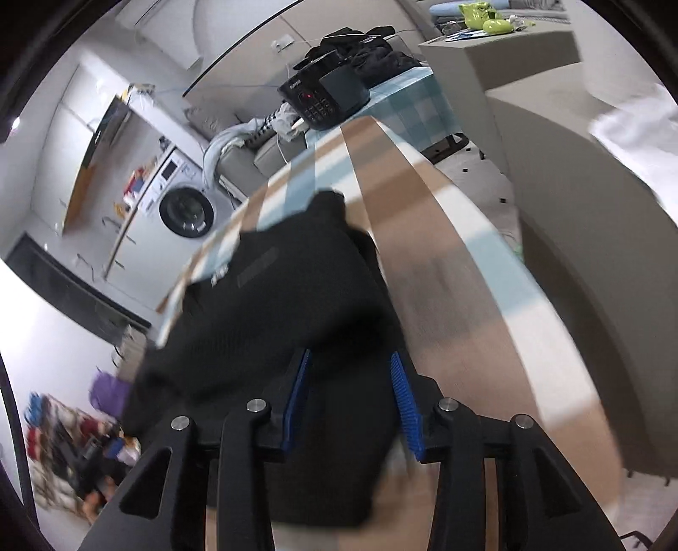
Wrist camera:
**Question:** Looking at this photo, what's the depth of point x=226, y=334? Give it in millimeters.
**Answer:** 195

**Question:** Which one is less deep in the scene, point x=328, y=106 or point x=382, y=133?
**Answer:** point x=382, y=133

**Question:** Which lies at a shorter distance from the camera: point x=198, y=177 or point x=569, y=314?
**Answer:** point x=569, y=314

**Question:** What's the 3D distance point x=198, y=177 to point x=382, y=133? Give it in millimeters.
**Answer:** 2025

